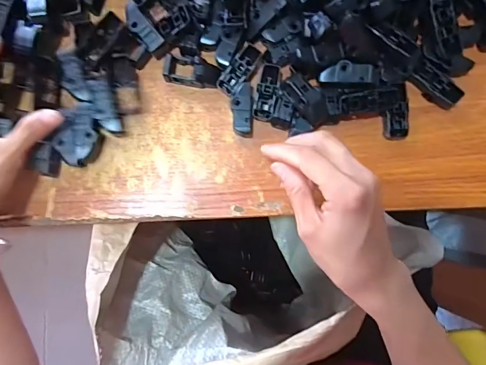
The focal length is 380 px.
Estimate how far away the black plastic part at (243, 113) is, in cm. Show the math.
Edges: (244, 82), (244, 137)
True span: about 5.0 cm
Apparent span = 137 - 82 = 55 px
Depth = focal length * true span / apparent span = 380 * 5.0 / 55 = 34.5 cm
